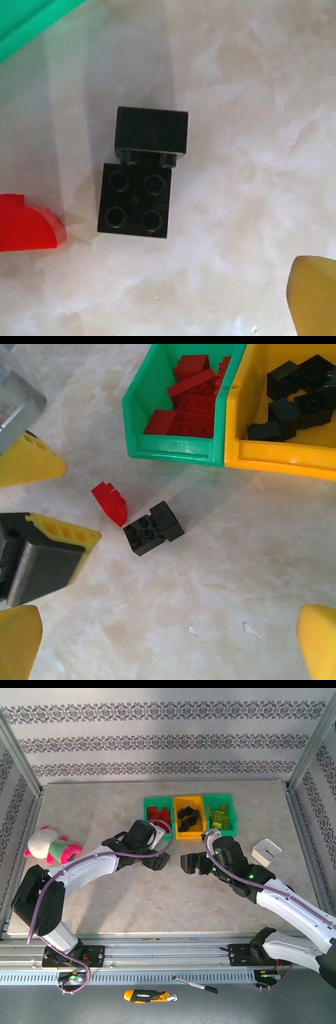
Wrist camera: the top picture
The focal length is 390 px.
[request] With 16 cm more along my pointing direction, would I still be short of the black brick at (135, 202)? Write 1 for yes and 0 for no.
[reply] 0
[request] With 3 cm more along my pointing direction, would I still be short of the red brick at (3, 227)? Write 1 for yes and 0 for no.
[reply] 1
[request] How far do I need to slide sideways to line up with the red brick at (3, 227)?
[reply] Should be 1.9 in to the left.
